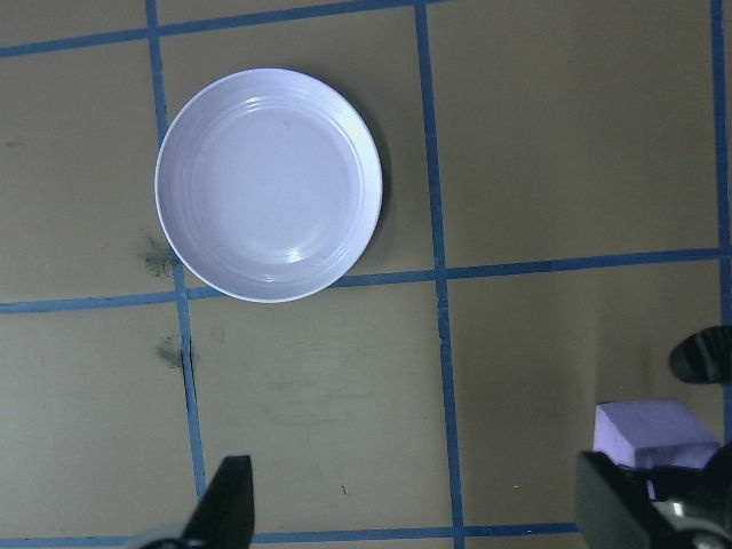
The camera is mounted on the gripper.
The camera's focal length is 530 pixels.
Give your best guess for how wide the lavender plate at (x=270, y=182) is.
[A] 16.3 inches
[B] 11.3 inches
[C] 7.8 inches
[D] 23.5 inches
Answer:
[C] 7.8 inches
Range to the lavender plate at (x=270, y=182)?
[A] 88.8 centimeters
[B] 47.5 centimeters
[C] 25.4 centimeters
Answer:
[B] 47.5 centimeters
